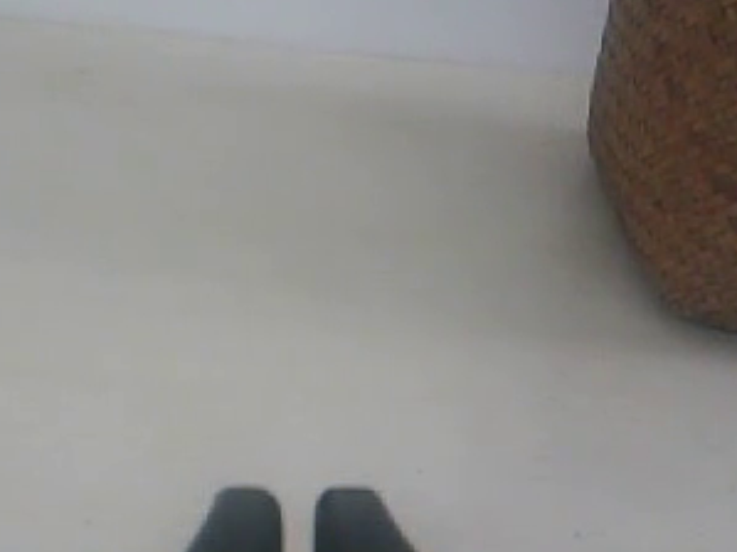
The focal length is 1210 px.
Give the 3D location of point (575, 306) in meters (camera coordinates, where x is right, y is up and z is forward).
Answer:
(0.081, -0.012, 0.477)

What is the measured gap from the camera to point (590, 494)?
38.4 cm

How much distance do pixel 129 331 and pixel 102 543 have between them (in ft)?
0.344

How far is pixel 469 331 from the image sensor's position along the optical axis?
1.511 ft

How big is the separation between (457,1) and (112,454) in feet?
1.211

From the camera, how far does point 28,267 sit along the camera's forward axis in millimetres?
467

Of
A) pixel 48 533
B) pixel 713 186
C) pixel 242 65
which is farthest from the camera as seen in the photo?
pixel 242 65

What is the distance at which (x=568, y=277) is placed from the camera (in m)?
0.494

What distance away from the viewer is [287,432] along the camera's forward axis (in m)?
0.400

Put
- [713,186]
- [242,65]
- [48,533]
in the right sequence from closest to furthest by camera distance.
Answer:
[48,533] → [713,186] → [242,65]

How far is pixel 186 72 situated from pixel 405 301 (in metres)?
0.226

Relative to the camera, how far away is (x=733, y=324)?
48.0 centimetres

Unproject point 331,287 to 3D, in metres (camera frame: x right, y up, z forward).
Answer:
(-0.015, -0.004, 0.476)

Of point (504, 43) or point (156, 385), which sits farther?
point (504, 43)

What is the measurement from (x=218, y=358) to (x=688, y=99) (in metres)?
0.200

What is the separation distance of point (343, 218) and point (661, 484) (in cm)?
19.0

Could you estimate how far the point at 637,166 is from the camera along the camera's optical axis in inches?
19.61

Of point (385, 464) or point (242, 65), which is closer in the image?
point (385, 464)

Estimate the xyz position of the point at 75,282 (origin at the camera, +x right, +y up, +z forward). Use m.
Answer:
(-0.113, -0.002, 0.461)

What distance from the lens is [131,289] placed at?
0.462 m

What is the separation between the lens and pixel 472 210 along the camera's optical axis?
538 mm

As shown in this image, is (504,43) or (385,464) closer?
(385,464)

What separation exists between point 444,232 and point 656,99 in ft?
0.335
